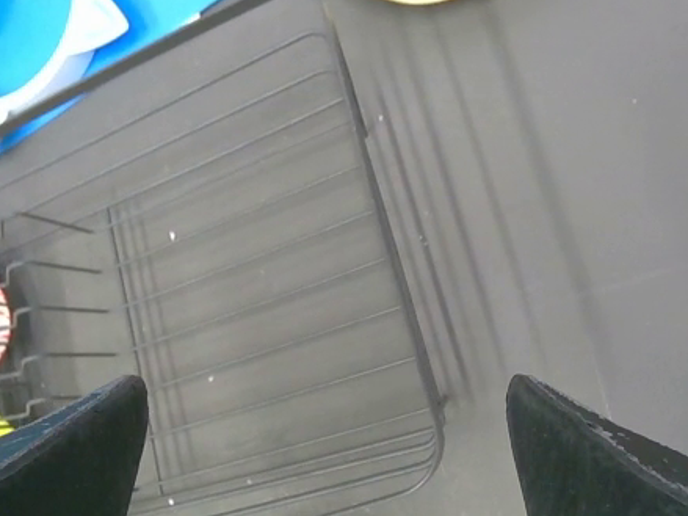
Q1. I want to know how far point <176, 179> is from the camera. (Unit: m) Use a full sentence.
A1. From the viewpoint of this photo, point <176, 179> is 0.449 m away.

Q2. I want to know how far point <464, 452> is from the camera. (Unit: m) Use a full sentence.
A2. From the viewpoint of this photo, point <464, 452> is 0.349 m away.

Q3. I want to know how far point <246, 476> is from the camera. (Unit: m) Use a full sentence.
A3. From the viewpoint of this photo, point <246, 476> is 0.390 m away.

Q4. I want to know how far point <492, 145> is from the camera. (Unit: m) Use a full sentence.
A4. From the viewpoint of this photo, point <492, 145> is 0.375 m away.

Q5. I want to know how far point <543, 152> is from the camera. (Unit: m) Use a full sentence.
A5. From the viewpoint of this photo, point <543, 152> is 0.364 m away.

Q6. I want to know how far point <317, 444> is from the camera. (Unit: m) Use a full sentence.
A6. From the viewpoint of this photo, point <317, 444> is 0.378 m away.

